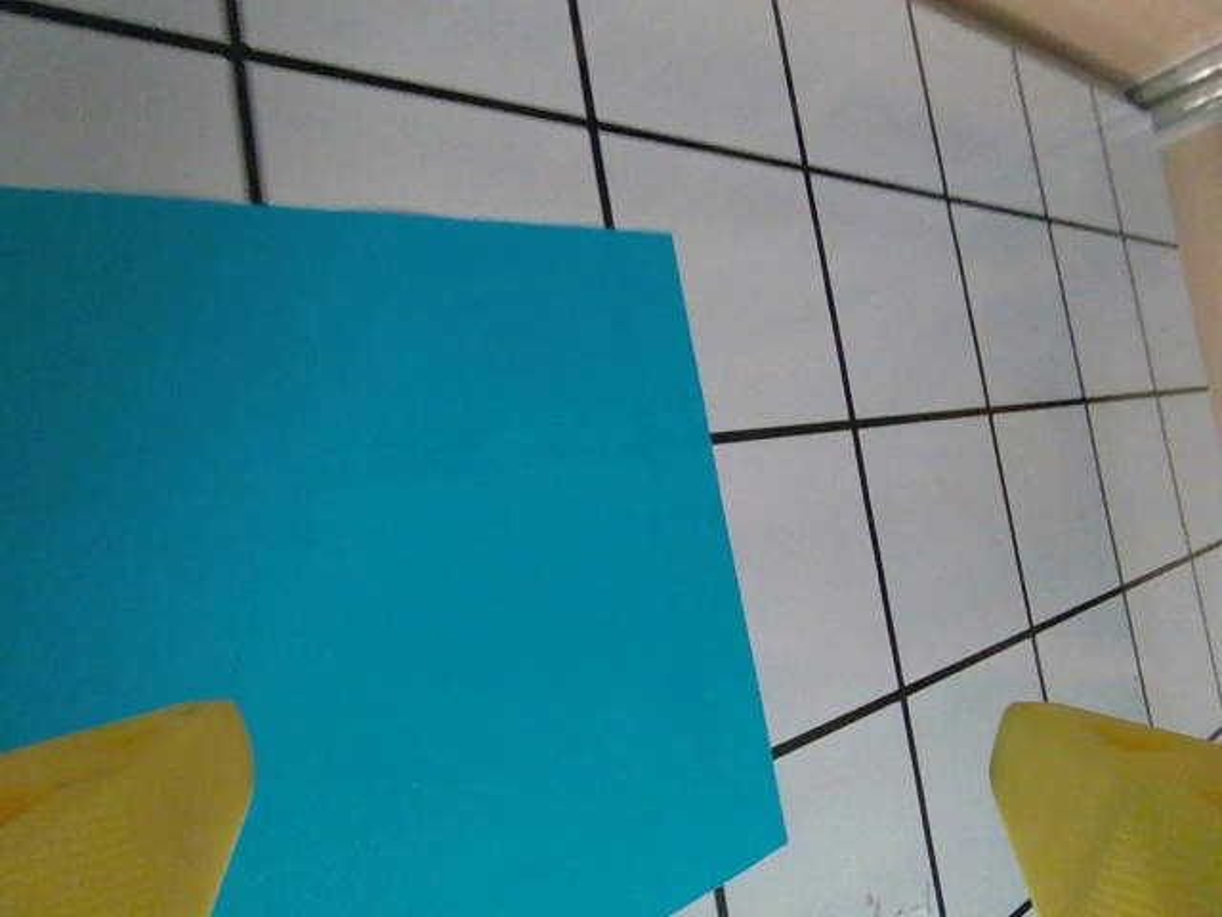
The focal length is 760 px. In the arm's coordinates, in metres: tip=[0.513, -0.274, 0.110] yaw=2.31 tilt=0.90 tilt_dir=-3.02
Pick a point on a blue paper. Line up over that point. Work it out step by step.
Blue paper: pixel (358, 476)
Where the gripper would land: (366, 693)
Gap right in the picture ≈ -0.006 m
Gap up in the picture ≈ 0.049 m
Picture right, in the arm's axes = (cos(yaw), sin(yaw)) = (cos(2.31), sin(2.31)) = (-0.674, 0.739)
Picture up, in the arm's axes = (-sin(yaw), cos(yaw)) = (-0.739, -0.674)
Move = gap right * picture right + gap up * picture up = -0.006 * (-0.674, 0.739) + 0.049 * (-0.739, -0.674) = (-0.032, -0.037) m
Goal = tip + move = (0.513, -0.274) + (-0.032, -0.037) = (0.481, -0.311) m
Length of the move = sqrt((-0.032)^2 + (-0.037)^2) = 0.049 m
Lined up already (within 0.02 m)? 0.049 >= 0.02, so no
